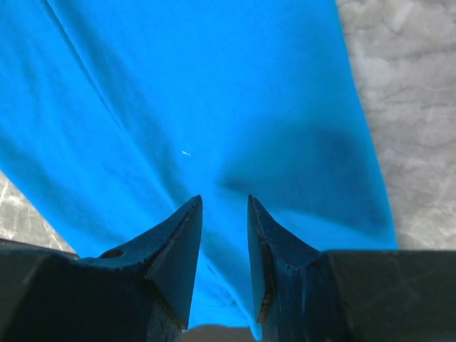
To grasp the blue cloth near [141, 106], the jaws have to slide left.
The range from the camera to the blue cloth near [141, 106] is 0.149 m.
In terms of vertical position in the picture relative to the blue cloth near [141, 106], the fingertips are further down.
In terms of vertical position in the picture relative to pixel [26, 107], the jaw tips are further down.
